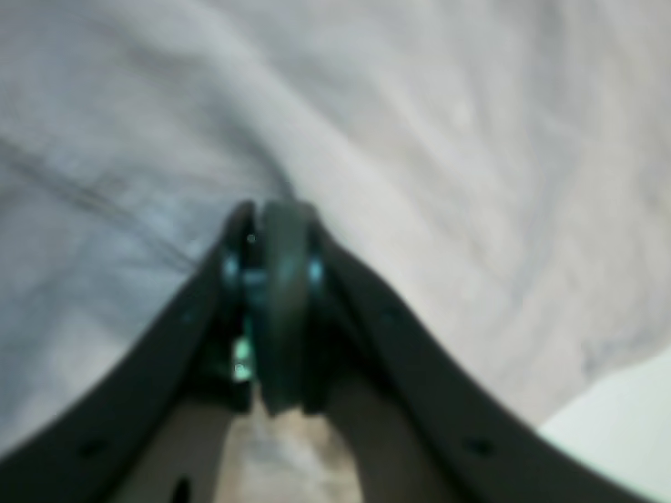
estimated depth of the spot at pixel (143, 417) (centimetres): 6
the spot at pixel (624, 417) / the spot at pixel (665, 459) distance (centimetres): 3
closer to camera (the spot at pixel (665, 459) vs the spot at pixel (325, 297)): spot at pixel (325, 297)
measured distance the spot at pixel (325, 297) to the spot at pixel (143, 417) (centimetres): 4
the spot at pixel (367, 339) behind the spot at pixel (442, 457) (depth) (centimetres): 2
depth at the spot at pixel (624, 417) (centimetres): 18
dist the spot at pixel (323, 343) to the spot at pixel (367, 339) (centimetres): 2
